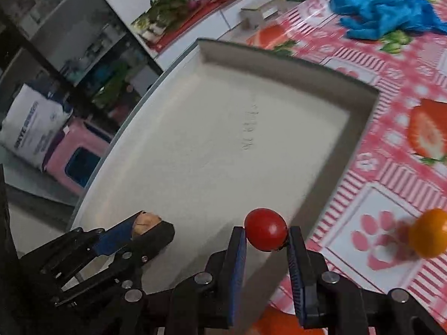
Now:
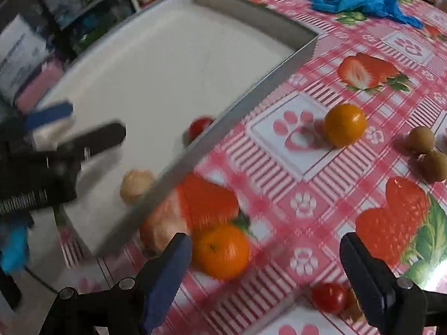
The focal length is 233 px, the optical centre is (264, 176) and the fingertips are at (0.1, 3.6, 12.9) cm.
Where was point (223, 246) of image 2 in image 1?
out of view
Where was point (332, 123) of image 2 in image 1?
[421, 234]
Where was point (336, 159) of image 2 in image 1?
[422, 269]
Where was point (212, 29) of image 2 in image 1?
[239, 96]
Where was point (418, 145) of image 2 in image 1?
out of view
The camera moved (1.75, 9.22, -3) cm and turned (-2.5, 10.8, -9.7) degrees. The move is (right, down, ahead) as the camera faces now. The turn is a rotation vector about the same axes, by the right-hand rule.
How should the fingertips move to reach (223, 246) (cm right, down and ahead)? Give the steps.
In image 1: out of view, so can't triangulate
Estimated depth ≈ 13.3 cm
Right of the camera ≈ -2.5 cm
Down from the camera ≈ 4.2 cm
From the fingertips = (right, down, depth) − fingertips = (-2.5, 4.2, 13.3) − (0.1, 3.6, 12.9) = (-2.6, 0.6, 0.4) cm
If I closed now, would that point be between the fingertips? maybe
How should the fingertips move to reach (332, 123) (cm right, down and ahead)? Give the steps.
In image 1: (421, 234)
Lens distortion: too large to triangulate
Estimated depth ≈ 16.8 cm
Right of the camera ≈ 5.2 cm
Down from the camera ≈ -4.0 cm
From the fingertips = (right, down, depth) − fingertips = (5.2, -4.0, 16.8) − (0.1, 3.6, 12.9) = (5.1, -7.6, 3.9) cm
If I closed now, would that point be between the fingertips? no
